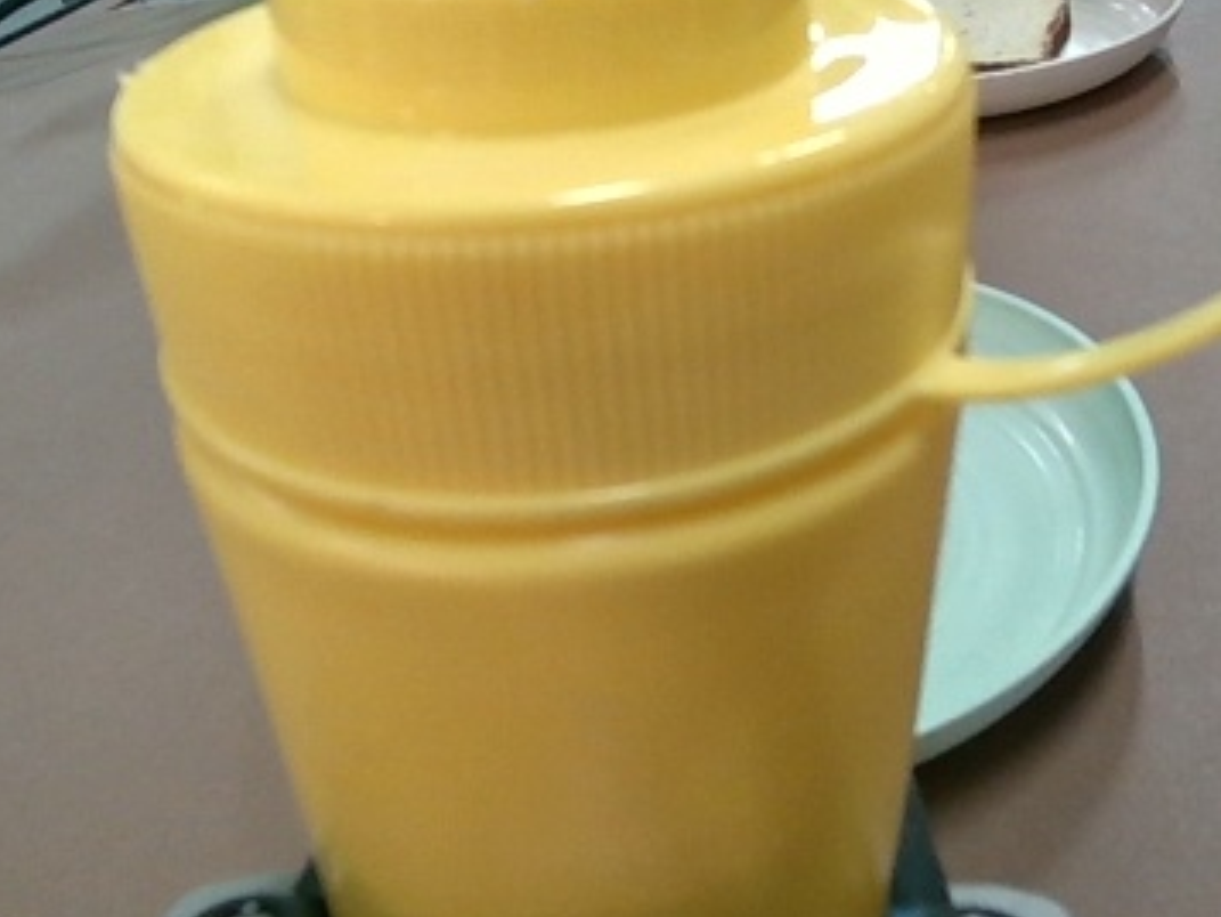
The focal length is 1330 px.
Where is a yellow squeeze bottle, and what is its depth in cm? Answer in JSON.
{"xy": [552, 299], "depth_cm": 7.1}
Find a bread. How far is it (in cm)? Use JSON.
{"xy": [1017, 18], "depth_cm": 59.4}
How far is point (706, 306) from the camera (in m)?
0.073
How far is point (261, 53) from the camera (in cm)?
8.6
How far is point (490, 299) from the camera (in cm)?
7.1
